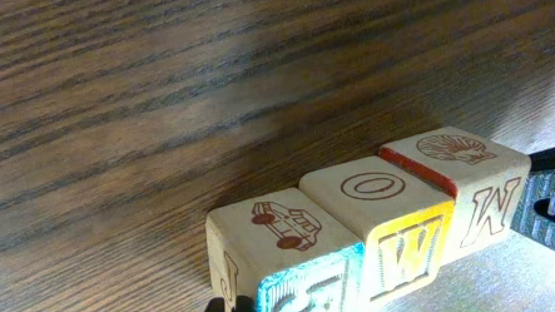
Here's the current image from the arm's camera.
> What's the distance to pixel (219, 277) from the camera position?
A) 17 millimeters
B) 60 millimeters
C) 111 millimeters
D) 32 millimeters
C
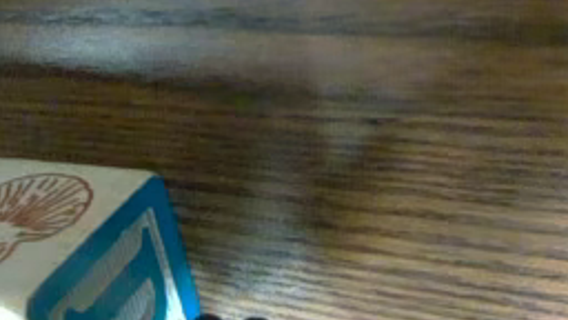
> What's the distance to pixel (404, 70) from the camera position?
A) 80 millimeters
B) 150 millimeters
A
